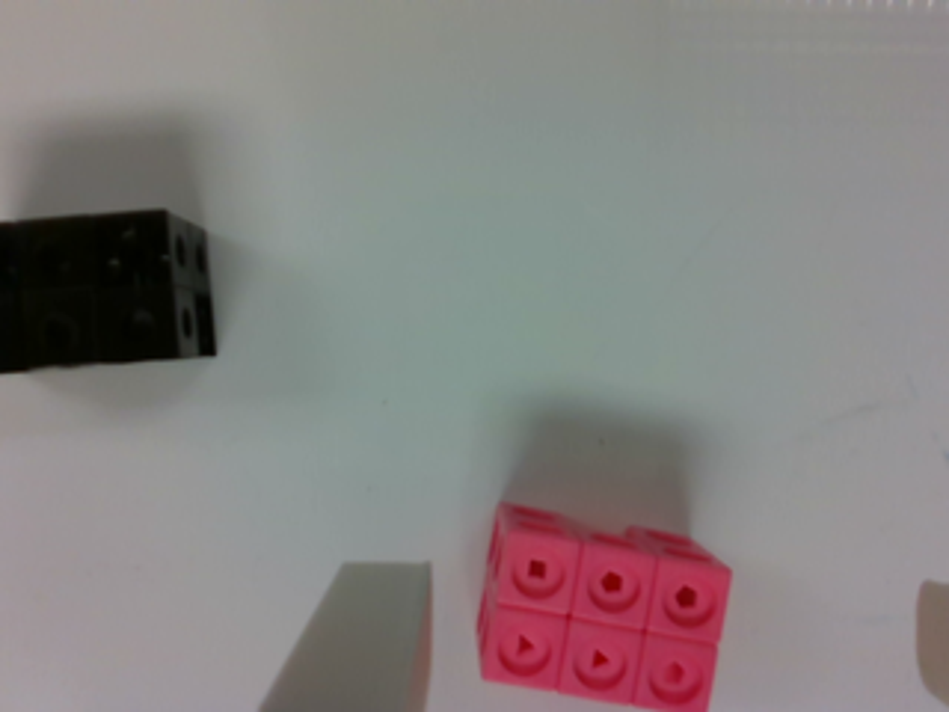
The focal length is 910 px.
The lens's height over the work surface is 27.2 cm.
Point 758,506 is 0.0 cm above the work surface.
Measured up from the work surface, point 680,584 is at 3.9 cm.
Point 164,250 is 3.5 cm above the work surface.
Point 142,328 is 3.4 cm above the work surface.
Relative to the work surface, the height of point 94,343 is 3.4 cm.
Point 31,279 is 3.5 cm above the work surface.
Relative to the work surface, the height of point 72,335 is 3.5 cm.
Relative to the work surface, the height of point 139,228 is 3.5 cm.
